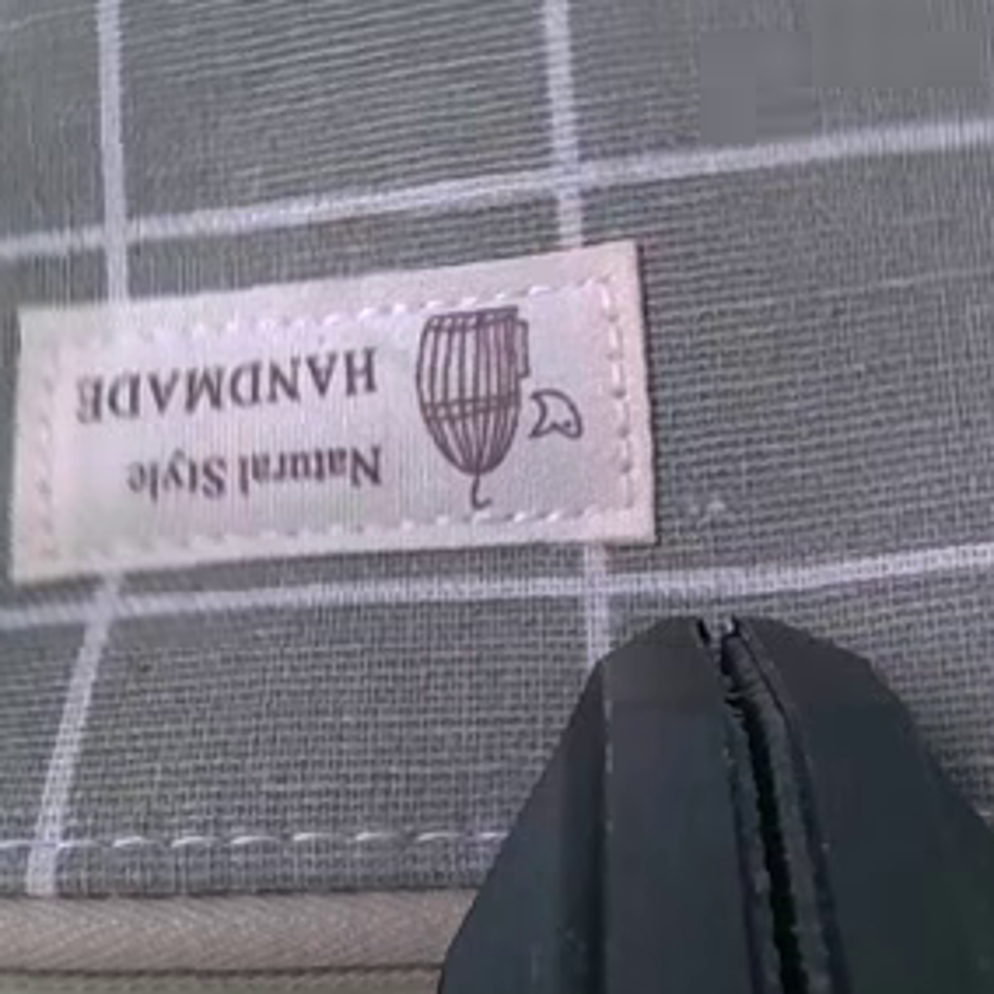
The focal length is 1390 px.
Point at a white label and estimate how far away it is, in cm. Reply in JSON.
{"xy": [337, 407], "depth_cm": 10.9}
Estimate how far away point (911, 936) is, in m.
0.06
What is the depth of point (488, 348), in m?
0.11
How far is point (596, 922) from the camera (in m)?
0.07
